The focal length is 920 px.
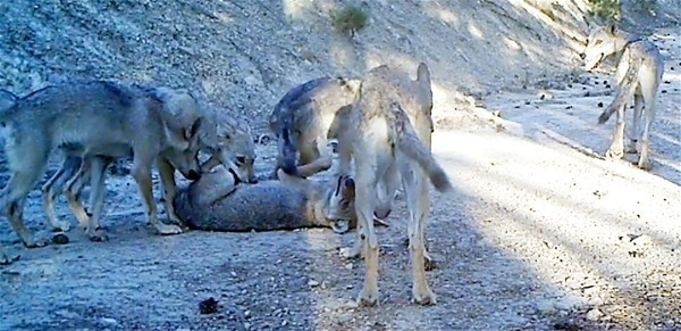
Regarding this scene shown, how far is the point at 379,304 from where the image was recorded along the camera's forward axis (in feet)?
20.5

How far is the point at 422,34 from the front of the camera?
2077 centimetres

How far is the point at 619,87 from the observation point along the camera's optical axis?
12.9 metres

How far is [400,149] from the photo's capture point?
6.00 m

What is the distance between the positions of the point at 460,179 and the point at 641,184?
2.15 m

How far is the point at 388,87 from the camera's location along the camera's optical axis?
21.0 ft

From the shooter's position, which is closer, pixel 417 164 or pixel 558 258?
pixel 417 164

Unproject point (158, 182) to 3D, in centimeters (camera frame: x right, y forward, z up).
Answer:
(-210, 1059, -20)

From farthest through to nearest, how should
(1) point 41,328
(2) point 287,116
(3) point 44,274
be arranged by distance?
(2) point 287,116 → (3) point 44,274 → (1) point 41,328

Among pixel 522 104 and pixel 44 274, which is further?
pixel 522 104

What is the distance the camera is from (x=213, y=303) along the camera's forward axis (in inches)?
243

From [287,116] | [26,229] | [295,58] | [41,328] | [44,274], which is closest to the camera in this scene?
[41,328]

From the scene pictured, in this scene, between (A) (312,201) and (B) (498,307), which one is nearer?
(B) (498,307)

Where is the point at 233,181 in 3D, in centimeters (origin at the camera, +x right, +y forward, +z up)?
(-104, 889, -15)

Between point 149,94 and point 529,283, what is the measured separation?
3.90 m

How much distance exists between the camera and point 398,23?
810 inches

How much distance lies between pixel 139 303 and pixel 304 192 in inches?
109

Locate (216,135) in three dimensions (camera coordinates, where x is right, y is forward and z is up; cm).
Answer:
(-122, 900, 29)

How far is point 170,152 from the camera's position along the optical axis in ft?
28.8

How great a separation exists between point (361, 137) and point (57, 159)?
18.0ft

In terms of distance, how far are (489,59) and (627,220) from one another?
13265mm

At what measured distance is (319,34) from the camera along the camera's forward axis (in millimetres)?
18188

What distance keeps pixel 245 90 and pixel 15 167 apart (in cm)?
744
